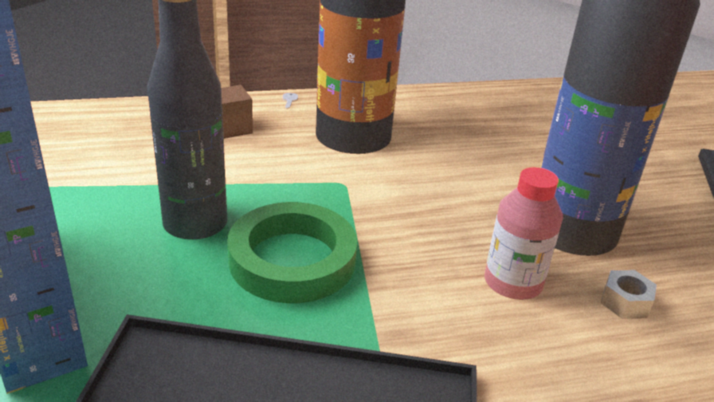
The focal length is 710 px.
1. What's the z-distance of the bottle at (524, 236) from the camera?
Depth: 57.0 cm.
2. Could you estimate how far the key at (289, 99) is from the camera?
About 88.1 cm from the camera.
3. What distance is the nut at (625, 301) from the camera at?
The nut at (625, 301) sits about 58.7 cm away.
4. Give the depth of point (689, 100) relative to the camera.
The camera is 96.1 cm from point (689, 100).
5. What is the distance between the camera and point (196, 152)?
Somewhere near 59.6 cm.
